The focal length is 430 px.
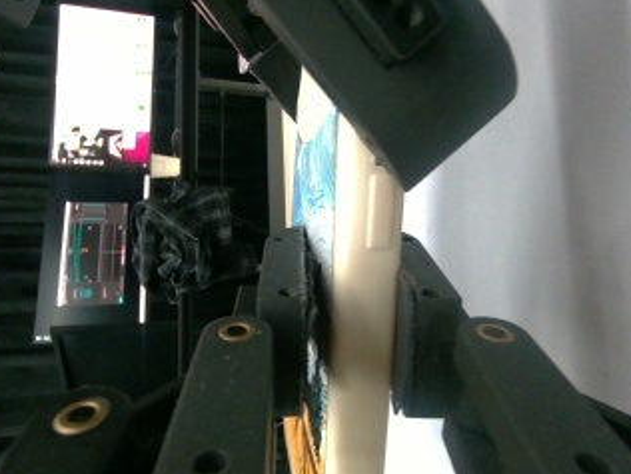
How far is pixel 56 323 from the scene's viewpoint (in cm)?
167.4

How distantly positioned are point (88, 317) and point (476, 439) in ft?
6.214

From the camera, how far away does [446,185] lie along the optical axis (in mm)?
213

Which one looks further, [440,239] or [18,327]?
[18,327]

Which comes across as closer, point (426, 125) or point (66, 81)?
point (426, 125)

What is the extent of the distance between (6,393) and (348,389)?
7.631 ft

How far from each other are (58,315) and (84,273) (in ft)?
0.625

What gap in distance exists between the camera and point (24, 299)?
1901 millimetres

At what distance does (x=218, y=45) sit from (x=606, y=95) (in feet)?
7.509

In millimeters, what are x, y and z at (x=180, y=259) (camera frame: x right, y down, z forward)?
(-361, 59, 1150)

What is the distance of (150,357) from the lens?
5.511ft

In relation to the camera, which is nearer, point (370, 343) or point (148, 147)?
point (370, 343)

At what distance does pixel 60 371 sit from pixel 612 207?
190.5 cm

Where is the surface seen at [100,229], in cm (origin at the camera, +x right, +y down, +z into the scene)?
(-86.9, -3.3, 172.4)

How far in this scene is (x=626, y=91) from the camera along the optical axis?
133mm

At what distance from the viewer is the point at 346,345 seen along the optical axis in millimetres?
83

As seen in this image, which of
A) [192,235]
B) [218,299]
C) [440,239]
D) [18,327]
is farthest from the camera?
[18,327]

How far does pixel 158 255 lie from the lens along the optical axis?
119.2cm

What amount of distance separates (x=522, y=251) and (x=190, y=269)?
1.091 m

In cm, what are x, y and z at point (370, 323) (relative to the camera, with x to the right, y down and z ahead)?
(1.0, 1.6, 8.3)

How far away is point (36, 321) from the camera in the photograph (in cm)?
166.7

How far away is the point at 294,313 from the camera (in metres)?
0.077

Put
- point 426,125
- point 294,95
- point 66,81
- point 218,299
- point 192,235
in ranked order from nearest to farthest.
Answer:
point 426,125
point 294,95
point 192,235
point 218,299
point 66,81
